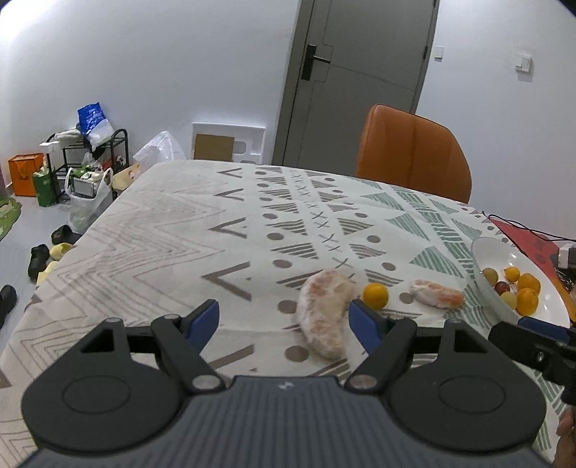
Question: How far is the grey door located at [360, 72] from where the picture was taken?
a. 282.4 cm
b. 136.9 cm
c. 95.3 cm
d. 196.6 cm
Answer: b

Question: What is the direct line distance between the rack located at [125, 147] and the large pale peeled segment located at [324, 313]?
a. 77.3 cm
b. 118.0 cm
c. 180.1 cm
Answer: c

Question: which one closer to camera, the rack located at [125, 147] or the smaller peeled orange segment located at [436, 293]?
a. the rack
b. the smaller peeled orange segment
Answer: b

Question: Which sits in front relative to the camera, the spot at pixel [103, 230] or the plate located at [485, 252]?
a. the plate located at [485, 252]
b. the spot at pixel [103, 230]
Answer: b

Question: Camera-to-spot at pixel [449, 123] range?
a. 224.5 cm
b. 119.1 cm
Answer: b

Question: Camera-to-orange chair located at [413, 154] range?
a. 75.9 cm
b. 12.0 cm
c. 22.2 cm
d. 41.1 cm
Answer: a

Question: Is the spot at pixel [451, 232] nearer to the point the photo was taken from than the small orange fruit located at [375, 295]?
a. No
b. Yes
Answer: a

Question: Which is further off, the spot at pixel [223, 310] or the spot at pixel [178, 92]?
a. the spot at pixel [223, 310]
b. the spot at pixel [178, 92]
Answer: b

